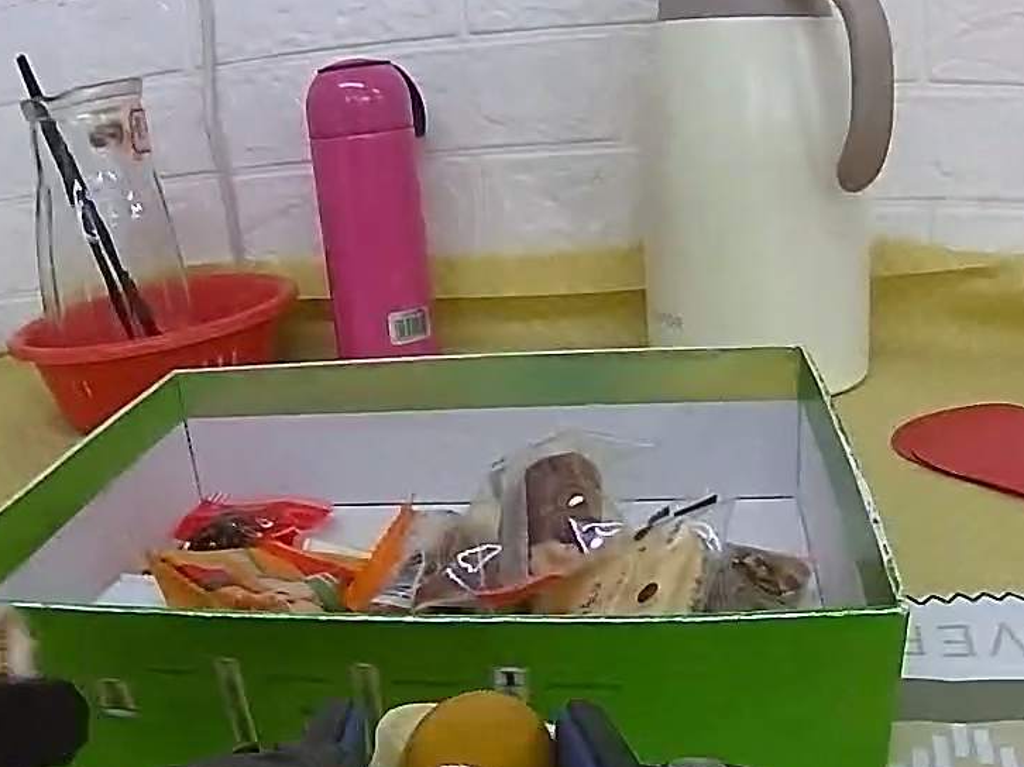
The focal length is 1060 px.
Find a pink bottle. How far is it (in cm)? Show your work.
Location: (368, 114)
Edges: (320, 211), (421, 206)
Apparent size = √((421 - 320)² + (211 - 206)²) = 101 px
Actual size ≈ 5.9 cm
Distance from the camera = focal length · actual size / apparent size = 1060 · 5.9 / 101 = 61.9 cm
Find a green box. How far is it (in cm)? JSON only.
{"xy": [791, 694], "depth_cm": 23.1}
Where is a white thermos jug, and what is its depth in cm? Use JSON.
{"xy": [776, 89], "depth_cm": 49.3}
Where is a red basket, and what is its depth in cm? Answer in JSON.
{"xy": [93, 370], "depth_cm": 56.3}
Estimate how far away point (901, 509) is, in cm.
41.4
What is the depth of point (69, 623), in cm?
26.3
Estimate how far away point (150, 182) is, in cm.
59.4
